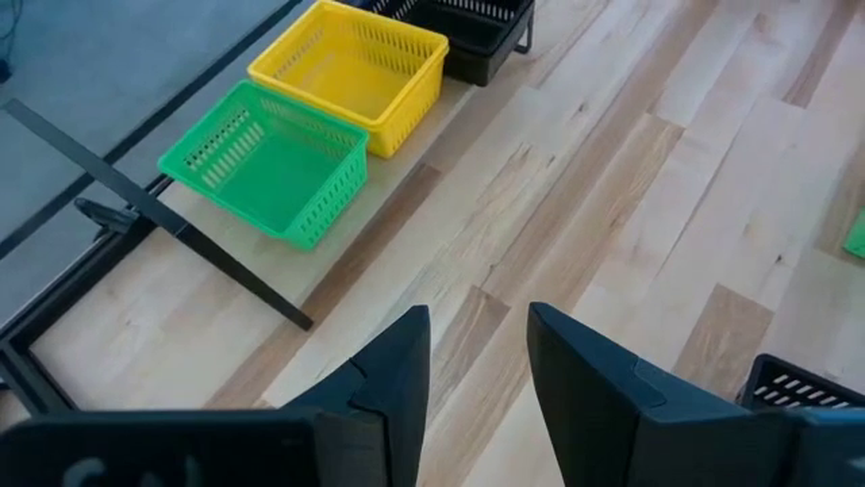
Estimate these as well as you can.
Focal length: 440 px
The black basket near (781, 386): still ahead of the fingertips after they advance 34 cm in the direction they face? No.
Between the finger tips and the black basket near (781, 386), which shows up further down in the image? The black basket near (781, 386).
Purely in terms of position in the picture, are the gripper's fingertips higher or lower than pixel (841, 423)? Higher.
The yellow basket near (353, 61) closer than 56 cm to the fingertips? Yes.
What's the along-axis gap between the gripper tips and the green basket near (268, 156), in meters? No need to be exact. About 0.35 m.
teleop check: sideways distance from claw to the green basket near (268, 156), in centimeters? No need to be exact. Left: 18 cm.
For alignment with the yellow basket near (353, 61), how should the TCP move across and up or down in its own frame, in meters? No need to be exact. Left: 0.10 m / up: 0.08 m.
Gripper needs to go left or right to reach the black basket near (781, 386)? Right.
